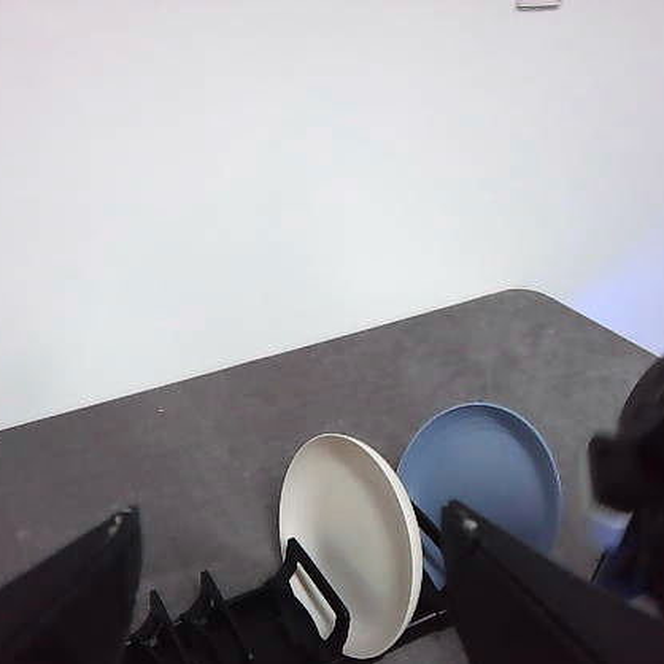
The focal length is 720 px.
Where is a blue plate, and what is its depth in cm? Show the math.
Pixel: (480, 456)
Edges: (405, 450), (561, 489)
Span in pixels = √((561 − 405)² + (489 − 450)²) = 161 px
True span ≈ 16.8 cm
Distance from the camera = focal length × true span / span in pixels = 720 × 16.8 / 161 = 75.1 cm
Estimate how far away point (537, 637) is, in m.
0.095
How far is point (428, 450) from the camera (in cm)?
77.0
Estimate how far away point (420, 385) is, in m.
1.041
